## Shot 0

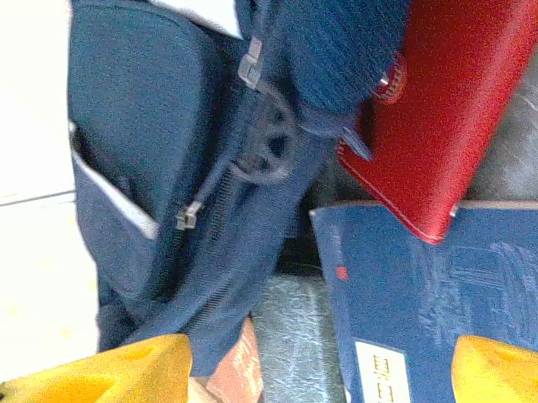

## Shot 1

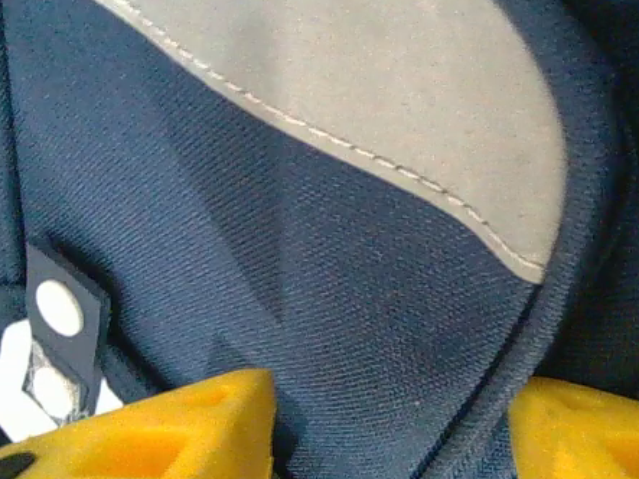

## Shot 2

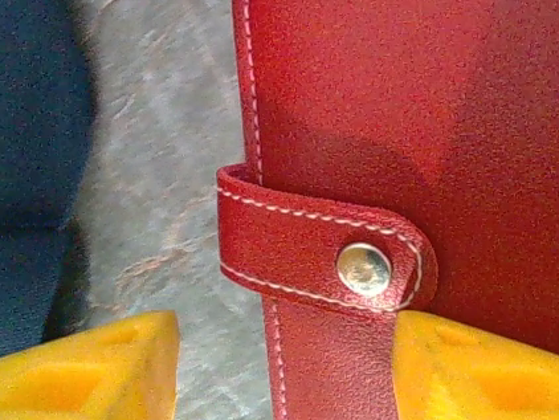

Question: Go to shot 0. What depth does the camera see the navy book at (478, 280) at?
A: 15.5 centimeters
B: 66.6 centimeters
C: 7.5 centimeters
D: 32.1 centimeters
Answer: A

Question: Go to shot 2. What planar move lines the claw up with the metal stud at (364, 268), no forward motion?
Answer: 1.3 centimeters to the right; 1.5 centimeters up

